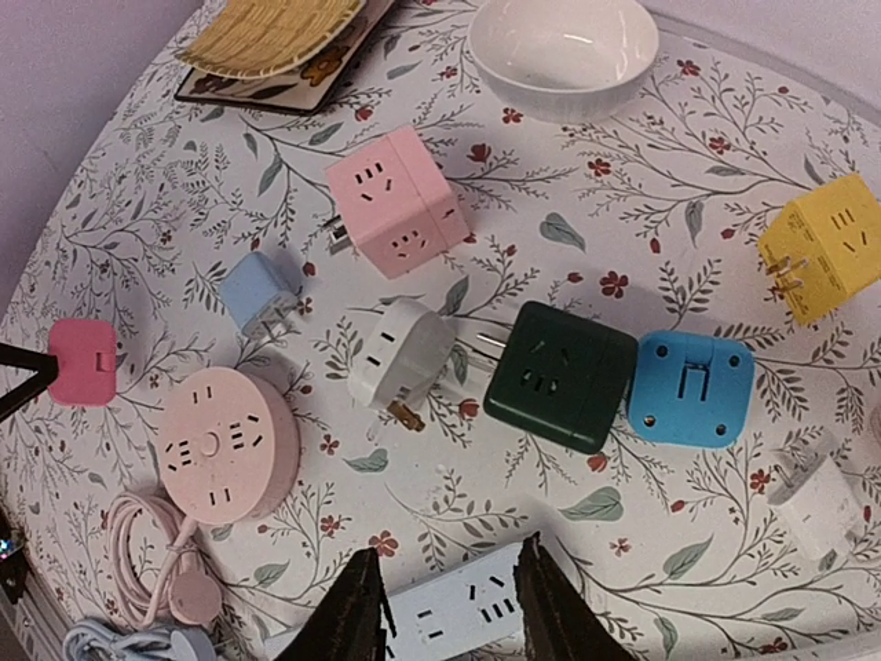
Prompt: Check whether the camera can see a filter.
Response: no

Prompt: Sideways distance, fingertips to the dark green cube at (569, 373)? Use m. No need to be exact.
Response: 0.05 m to the right

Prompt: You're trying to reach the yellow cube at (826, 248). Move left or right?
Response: right

